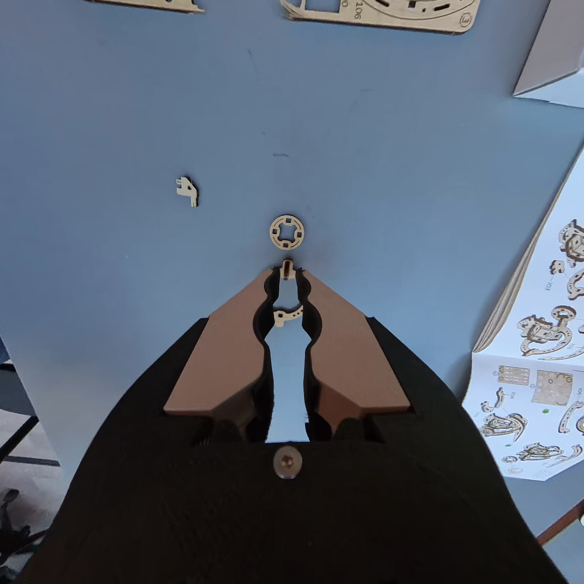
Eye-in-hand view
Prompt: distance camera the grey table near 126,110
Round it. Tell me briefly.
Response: The grey table near 126,110 sits 13cm from the camera.

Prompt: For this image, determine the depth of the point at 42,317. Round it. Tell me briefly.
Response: The distance from the camera to the point at 42,317 is 19cm.

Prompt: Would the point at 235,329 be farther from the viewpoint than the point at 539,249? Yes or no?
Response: no

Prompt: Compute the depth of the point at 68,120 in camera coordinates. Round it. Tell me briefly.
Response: The camera sees the point at 68,120 at a depth of 14cm.

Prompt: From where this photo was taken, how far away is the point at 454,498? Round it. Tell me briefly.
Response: Along the camera's viewing axis, the point at 454,498 is 5cm out.

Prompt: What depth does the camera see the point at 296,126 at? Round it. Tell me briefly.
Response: Along the camera's viewing axis, the point at 296,126 is 13cm out.

